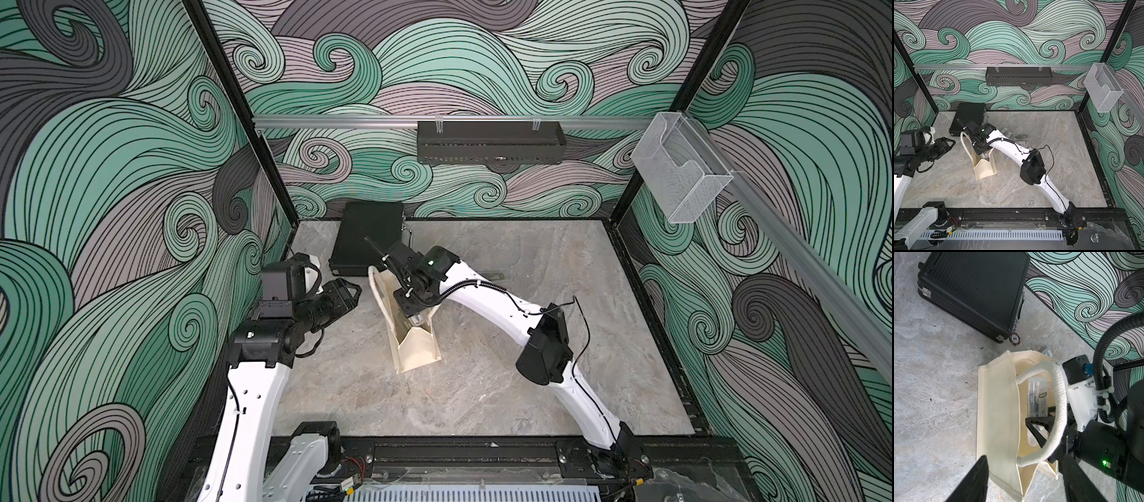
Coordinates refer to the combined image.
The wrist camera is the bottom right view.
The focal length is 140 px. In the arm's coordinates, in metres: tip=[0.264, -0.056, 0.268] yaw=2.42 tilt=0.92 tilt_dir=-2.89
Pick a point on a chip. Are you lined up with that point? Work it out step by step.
Chip: at (1015, 338)
Spot straight below the gripper: (953, 430)
Gap right in the image ≈ 0.155 m
Gap up in the image ≈ 0.256 m
Image right, in the arm's axes = (cos(yaw), sin(yaw)) = (cos(2.42), sin(2.42)) = (-0.751, 0.661)
Image up, in the arm's axes = (-sin(yaw), cos(yaw)) = (-0.661, -0.751)
Move = gap right × image right + gap up × image up = 0.155 × (-0.751, 0.661) + 0.256 × (-0.661, -0.751) = (-0.286, -0.090) m
Target = tip + move = (0.264, -0.056) + (-0.286, -0.090) = (-0.022, -0.146) m
Distance to move = √((-0.286)² + (-0.090)²) = 0.300 m
Lined up (within 0.02 m)? 0.300 ≥ 0.02, so no
